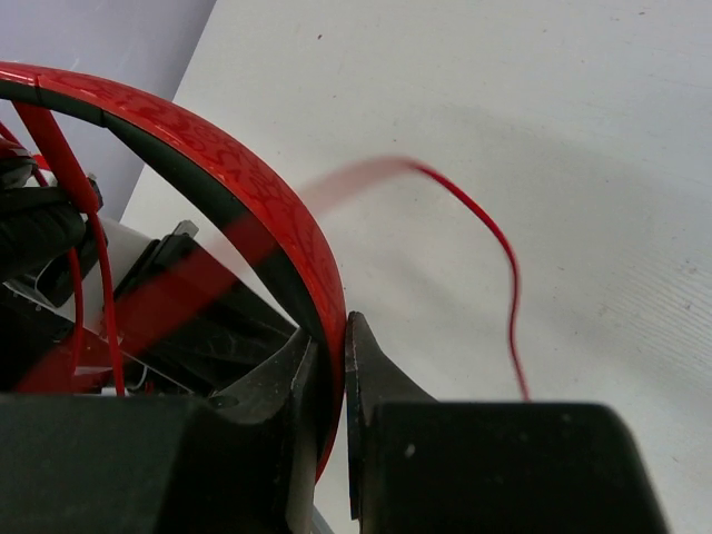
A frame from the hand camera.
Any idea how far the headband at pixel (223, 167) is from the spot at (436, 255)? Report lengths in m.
0.292 metres
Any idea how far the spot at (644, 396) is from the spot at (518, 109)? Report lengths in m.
0.231 metres
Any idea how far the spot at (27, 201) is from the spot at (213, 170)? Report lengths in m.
0.068 metres
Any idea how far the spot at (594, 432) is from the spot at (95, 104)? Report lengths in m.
0.114 metres
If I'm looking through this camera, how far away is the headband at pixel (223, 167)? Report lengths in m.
0.102 metres
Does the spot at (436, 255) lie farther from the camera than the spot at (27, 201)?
yes
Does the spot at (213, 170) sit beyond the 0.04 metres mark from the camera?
yes
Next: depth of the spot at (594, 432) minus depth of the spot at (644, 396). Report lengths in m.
-0.235 metres
